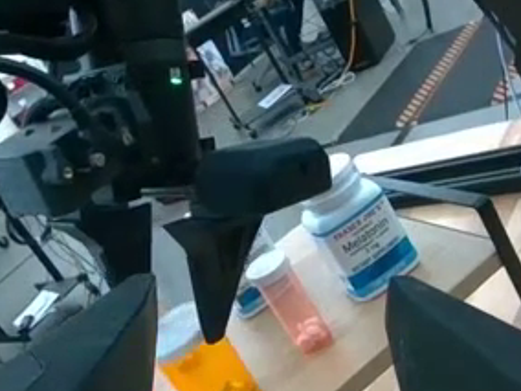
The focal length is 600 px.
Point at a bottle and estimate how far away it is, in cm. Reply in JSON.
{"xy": [351, 221], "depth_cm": 35.9}
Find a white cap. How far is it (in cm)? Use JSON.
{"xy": [180, 331], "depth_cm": 32.9}
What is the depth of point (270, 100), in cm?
445.3
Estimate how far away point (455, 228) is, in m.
0.389
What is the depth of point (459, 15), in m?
3.984
